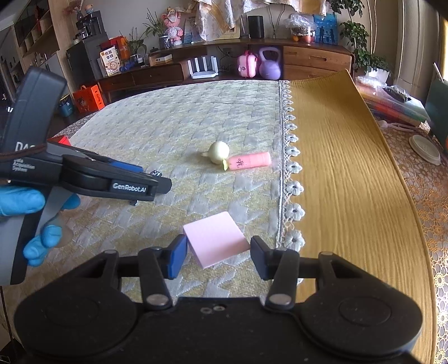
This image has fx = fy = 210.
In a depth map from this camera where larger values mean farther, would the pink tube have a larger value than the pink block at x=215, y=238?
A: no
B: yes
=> B: yes
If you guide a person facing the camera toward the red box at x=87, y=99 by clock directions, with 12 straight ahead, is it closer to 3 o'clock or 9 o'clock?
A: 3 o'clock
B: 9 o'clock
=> A: 3 o'clock
